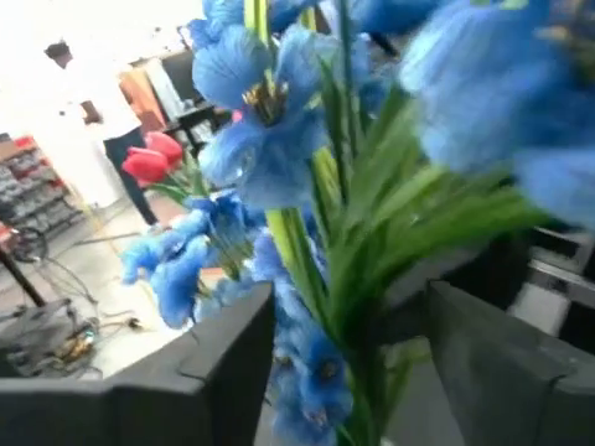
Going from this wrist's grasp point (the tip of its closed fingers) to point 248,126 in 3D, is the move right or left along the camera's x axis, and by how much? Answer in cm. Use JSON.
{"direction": "left", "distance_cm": 2.8}

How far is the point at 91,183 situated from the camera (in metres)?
5.57

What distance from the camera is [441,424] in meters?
0.37

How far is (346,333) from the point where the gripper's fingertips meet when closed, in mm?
30

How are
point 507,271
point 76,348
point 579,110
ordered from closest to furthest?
1. point 579,110
2. point 507,271
3. point 76,348

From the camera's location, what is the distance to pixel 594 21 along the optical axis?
0.08 metres

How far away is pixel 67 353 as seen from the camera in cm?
257.0

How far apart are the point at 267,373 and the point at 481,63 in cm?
8.3

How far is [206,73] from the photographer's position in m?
0.10

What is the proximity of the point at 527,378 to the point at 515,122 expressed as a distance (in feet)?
0.17

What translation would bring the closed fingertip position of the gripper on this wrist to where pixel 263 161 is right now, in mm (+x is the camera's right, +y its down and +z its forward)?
(-24, -37, 0)

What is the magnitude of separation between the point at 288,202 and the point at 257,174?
1.2 centimetres

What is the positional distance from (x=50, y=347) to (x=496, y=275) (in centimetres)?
321.4

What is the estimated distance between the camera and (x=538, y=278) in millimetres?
167

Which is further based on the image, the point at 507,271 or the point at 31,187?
the point at 31,187

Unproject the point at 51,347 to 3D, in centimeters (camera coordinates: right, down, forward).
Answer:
(-164.6, 83.5, 273.0)

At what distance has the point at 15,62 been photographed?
4.69 m

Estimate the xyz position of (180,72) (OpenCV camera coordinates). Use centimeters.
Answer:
(-111.0, -143.0, 386.5)

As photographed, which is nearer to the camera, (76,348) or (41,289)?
(76,348)

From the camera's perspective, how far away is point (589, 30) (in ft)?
0.26

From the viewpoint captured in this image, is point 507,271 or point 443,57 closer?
point 443,57

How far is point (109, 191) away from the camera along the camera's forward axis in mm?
5723

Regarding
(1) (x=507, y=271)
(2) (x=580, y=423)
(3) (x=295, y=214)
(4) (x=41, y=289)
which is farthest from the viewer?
(4) (x=41, y=289)

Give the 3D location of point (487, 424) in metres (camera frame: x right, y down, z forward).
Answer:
(0.035, 0.038, 0.072)

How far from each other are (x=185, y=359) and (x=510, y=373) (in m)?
0.05

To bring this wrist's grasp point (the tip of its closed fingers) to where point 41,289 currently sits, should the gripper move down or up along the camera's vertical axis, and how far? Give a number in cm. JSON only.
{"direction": "down", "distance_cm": 54.4}
